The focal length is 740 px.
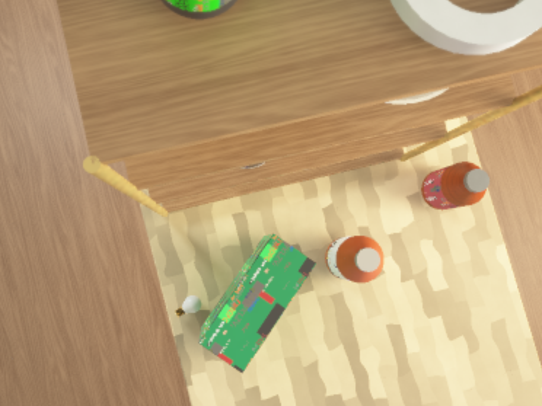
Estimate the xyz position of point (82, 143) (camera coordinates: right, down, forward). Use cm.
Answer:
(-45.9, -14.6, 180.7)

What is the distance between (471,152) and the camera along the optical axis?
1127mm

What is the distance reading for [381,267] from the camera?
38.79 inches

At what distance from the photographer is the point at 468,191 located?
38.50 inches

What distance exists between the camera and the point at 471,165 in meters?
1.000

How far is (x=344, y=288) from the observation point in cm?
110.0

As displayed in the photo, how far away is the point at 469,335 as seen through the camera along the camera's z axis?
1.109m

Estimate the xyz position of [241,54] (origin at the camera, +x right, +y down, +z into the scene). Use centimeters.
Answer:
(-1.9, -9.3, 46.1)

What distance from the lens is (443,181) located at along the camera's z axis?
1.008 m

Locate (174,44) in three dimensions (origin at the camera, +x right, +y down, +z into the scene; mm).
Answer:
(-60, -99, 458)

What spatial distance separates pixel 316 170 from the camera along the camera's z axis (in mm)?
1093

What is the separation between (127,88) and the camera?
454mm
